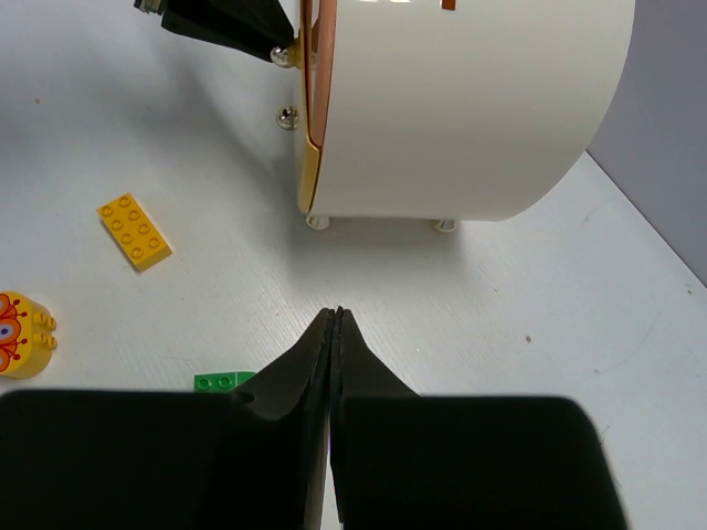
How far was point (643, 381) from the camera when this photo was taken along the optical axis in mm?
420

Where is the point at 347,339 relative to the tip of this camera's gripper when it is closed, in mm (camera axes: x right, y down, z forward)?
(5, 1, -36)

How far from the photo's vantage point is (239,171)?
42.7 centimetres

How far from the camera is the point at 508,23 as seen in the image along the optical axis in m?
0.22

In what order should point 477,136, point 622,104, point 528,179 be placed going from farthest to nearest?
point 622,104, point 528,179, point 477,136

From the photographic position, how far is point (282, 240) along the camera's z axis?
0.41 m

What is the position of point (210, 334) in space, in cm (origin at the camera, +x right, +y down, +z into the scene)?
(-12.3, 5.3, 37.0)

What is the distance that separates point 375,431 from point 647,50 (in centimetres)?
52.3

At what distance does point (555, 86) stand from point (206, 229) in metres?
0.30

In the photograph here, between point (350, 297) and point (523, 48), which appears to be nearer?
point (523, 48)

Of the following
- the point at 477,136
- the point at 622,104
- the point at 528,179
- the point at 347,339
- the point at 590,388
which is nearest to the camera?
the point at 347,339

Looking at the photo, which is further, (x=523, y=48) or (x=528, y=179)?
(x=528, y=179)

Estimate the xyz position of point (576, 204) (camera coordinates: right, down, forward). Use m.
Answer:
(0.248, -0.075, 0.480)

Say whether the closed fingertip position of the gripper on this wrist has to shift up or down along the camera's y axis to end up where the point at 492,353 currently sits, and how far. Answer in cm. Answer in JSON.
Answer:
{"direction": "down", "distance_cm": 6.0}

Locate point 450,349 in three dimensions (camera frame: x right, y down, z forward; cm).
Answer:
(8.9, 7.2, 39.9)

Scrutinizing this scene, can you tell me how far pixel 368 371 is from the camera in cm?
9.1

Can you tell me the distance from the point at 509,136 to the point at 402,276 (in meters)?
0.19

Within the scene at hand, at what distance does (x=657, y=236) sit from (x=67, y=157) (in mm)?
622

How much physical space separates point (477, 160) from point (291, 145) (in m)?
0.24

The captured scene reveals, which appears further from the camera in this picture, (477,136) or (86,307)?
(86,307)

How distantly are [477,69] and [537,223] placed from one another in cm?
28.0

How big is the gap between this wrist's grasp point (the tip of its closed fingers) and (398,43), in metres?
0.14

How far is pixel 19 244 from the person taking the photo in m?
0.37

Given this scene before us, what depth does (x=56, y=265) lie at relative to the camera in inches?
14.49

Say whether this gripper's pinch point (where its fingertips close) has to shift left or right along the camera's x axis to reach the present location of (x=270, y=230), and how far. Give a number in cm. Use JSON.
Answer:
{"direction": "left", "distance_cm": 7.3}

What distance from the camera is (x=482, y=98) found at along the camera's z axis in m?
0.23

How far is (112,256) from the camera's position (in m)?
0.38
